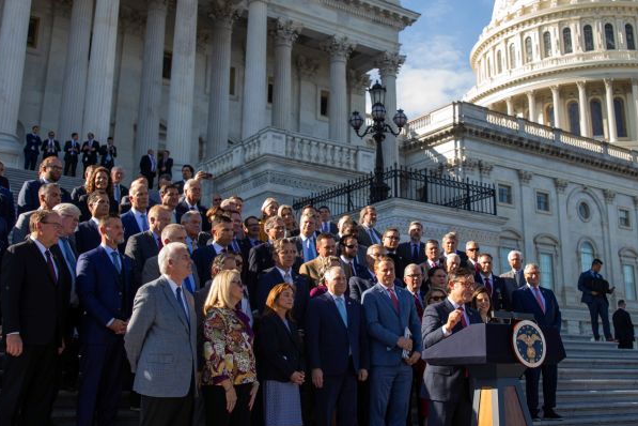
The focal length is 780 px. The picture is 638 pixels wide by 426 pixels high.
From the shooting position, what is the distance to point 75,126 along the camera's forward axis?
1141 inches

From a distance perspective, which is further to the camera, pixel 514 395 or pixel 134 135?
pixel 134 135

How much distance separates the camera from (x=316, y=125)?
3932cm

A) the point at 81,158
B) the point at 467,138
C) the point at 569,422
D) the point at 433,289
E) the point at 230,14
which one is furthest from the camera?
the point at 467,138

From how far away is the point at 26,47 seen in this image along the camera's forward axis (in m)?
29.1

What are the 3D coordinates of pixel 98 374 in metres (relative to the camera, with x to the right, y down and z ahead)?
(-2.09, 1.52, 7.57)

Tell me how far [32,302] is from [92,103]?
832 inches

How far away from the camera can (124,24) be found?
34687 millimetres

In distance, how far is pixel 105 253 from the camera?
26.0 ft

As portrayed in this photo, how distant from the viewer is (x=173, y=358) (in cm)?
678

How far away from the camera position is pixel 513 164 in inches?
1880

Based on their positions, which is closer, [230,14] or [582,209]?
[230,14]

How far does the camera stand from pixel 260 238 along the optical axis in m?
11.6

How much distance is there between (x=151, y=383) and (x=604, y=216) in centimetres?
5018

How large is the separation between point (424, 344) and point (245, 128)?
23.6m

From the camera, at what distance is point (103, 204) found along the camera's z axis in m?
8.94

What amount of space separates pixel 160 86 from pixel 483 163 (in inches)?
845

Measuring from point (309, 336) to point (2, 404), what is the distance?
308cm

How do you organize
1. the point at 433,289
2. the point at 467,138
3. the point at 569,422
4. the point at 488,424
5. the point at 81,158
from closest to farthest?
the point at 488,424 → the point at 433,289 → the point at 569,422 → the point at 81,158 → the point at 467,138

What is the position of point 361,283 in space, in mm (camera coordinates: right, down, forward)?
(517, 838, 9469)

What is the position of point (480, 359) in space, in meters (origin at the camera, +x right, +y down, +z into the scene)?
(1.38, 1.24, 6.72)

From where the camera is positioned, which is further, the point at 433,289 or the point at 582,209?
the point at 582,209

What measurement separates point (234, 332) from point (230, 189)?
19.5 m
